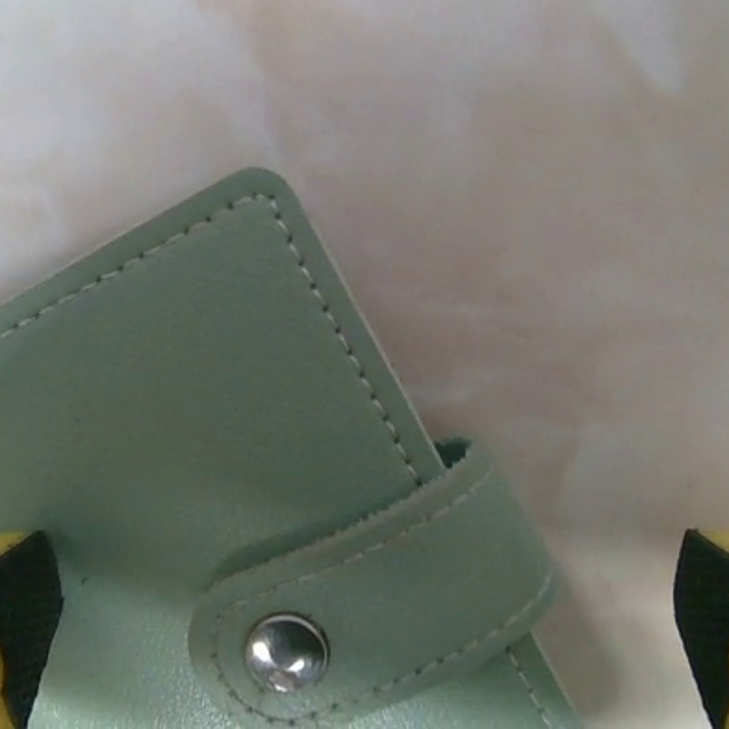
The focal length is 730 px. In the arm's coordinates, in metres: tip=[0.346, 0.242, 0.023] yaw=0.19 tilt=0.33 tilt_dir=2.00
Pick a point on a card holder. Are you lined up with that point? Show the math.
Card holder: at (179, 451)
Going straight down, the gripper lands at: (368, 567)
Gap right in the picture: about -0.024 m
Gap up in the picture: about 0.015 m
Picture right, in the arm's axes = (cos(yaw), sin(yaw)) = (cos(0.19), sin(0.19)) = (0.982, 0.189)
Picture up, in the arm's axes = (-sin(yaw), cos(yaw)) = (-0.189, 0.982)
Move = gap right * picture right + gap up * picture up = -0.024 * (0.982, 0.189) + 0.015 * (-0.189, 0.982) = (-0.026, 0.010) m
New position = tip + move = (0.346, 0.242) + (-0.026, 0.010) = (0.320, 0.252) m
Distance to move = sqrt((-0.026)^2 + 0.010^2) = 0.028 m
Lined up (within 0.02 m)? 0.028 >= 0.02, so no
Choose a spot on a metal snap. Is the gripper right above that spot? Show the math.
Metal snap: at (286, 652)
Going straight down, the gripper lands at: (368, 567)
Gap right in the picture: about -0.010 m
Gap up in the picture: about -0.010 m
Picture right, in the arm's axes = (cos(yaw), sin(yaw)) = (cos(0.19), sin(0.19)) = (0.982, 0.189)
Picture up, in the arm's axes = (-sin(yaw), cos(yaw)) = (-0.189, 0.982)
Move = gap right * picture right + gap up * picture up = -0.010 * (0.982, 0.189) + (-0.010) * (-0.189, 0.982) = (-0.008, -0.012) m
New position = tip + move = (0.346, 0.242) + (-0.008, -0.012) = (0.338, 0.230) m
Distance to move = sqrt((-0.008)^2 + (-0.012)^2) = 0.014 m
Lined up (within 0.02 m)? 0.014 < 0.02, so yes
